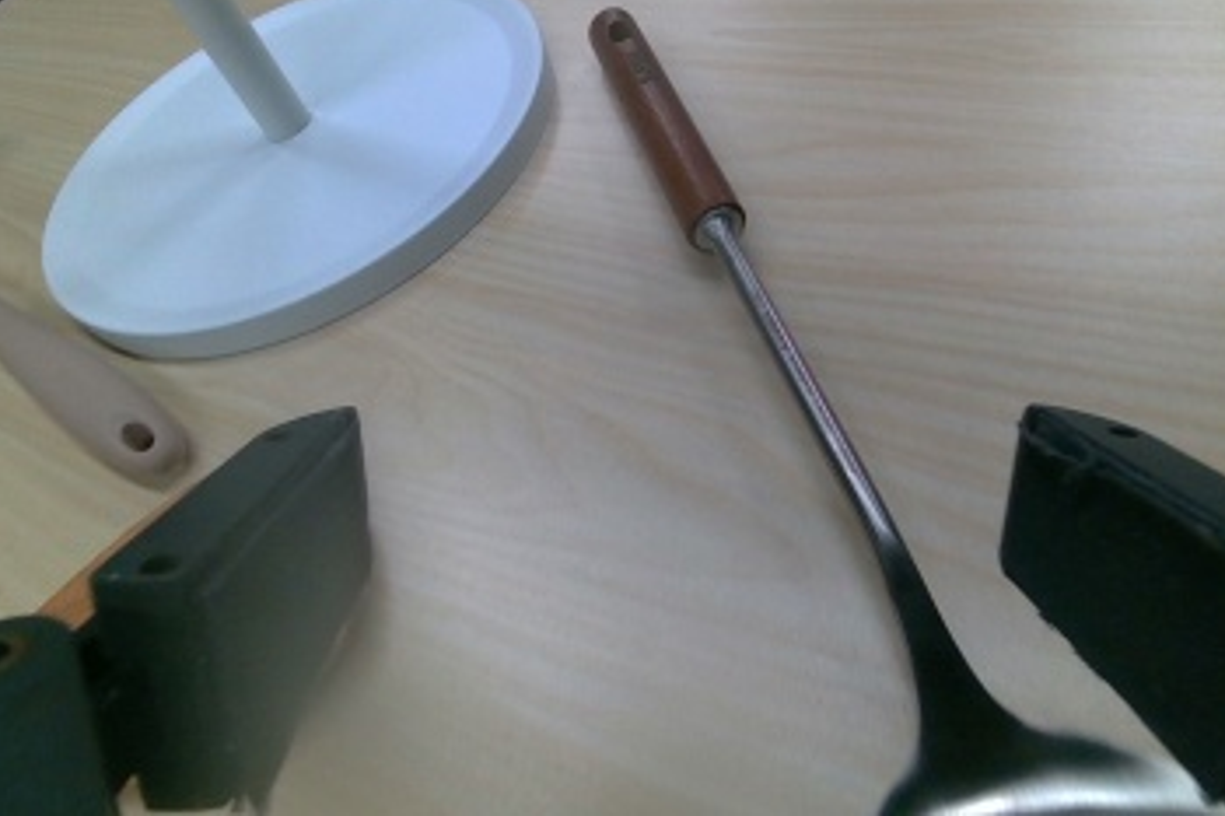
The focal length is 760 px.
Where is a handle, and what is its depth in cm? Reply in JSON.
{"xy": [103, 408], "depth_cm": 22.3}
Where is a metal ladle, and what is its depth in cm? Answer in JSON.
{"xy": [995, 768], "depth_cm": 13.3}
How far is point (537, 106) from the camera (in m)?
0.265
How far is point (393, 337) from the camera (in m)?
0.231
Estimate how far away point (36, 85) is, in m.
0.407
